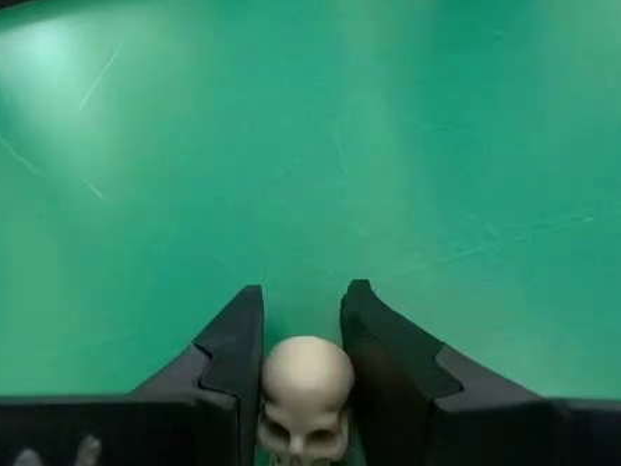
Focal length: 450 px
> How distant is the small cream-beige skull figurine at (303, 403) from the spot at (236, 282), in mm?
Somewhere around 37mm.
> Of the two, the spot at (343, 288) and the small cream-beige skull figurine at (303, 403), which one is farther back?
The spot at (343, 288) lies farther out.
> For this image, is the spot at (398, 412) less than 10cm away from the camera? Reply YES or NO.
YES
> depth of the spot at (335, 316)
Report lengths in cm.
Estimated at 10.3cm.
